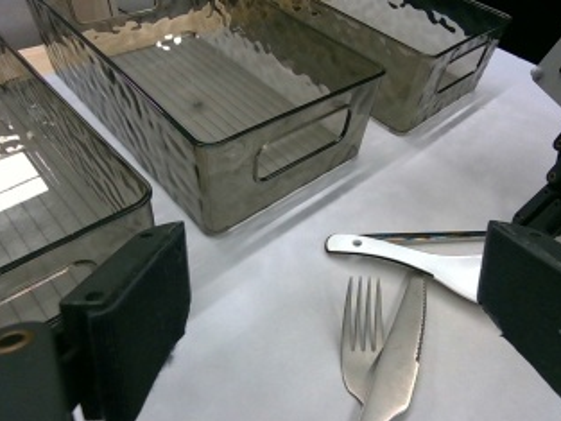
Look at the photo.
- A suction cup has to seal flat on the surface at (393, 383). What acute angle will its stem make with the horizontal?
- About 81 deg
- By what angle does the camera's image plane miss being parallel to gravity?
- About 48 deg
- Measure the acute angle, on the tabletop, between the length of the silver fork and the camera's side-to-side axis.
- About 80 deg
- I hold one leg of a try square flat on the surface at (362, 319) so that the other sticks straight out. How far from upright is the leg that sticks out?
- About 2 deg
